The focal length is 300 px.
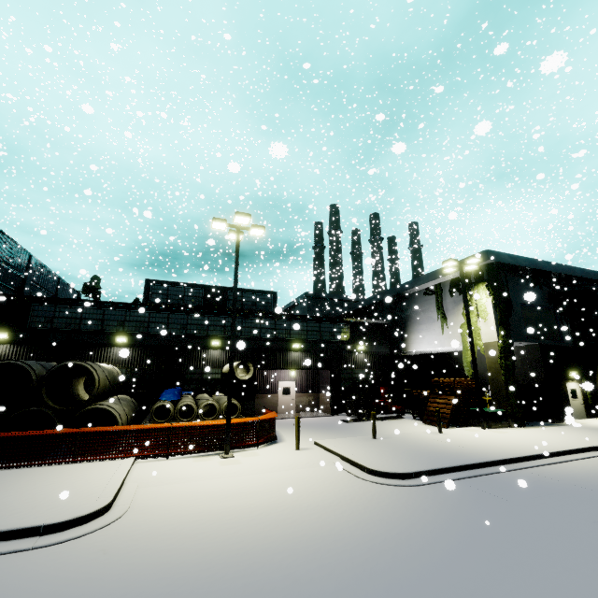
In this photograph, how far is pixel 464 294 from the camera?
18469 millimetres

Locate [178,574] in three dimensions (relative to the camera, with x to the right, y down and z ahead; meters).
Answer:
(-2.01, 4.61, 5.01)

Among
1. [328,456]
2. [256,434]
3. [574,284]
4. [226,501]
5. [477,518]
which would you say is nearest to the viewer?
[477,518]

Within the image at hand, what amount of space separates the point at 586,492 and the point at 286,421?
49.7 ft

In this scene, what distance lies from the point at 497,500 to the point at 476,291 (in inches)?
584

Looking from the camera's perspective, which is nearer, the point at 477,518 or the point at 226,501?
the point at 477,518

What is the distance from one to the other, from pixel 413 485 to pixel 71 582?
8.23 m

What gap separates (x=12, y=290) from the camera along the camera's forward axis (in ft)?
93.0

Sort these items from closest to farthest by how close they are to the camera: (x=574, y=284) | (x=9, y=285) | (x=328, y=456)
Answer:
1. (x=328, y=456)
2. (x=574, y=284)
3. (x=9, y=285)

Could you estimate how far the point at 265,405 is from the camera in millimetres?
23750

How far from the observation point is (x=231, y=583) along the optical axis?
4.79 m

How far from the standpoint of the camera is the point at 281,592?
4.58m

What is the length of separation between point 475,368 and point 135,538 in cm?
1767

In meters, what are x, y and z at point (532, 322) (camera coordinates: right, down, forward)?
(16.23, 1.66, 20.81)

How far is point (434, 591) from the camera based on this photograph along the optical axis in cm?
461

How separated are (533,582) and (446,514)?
2434mm

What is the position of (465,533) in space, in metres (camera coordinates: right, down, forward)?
(3.51, 4.93, 6.30)

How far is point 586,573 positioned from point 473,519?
2.10 m

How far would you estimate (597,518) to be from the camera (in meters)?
6.96

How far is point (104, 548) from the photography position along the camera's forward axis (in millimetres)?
5785

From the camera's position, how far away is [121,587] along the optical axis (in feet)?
15.4

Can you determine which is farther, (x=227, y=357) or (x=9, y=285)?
(x=9, y=285)
